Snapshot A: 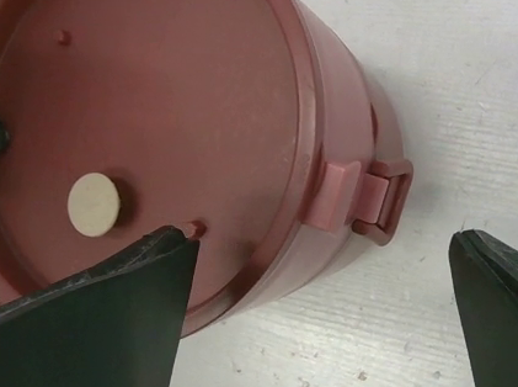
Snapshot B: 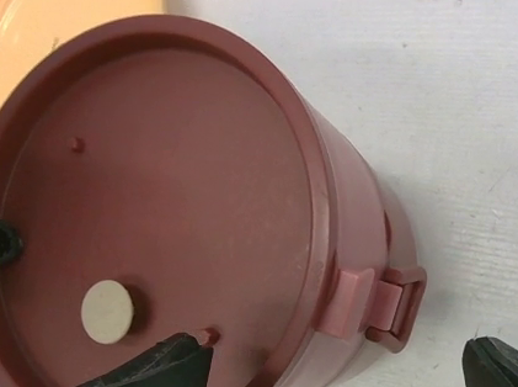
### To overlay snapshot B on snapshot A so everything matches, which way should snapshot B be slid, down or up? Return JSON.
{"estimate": "up"}

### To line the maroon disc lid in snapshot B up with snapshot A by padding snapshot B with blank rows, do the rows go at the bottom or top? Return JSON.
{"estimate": "bottom"}

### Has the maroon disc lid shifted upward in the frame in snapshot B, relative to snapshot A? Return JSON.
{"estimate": "no"}

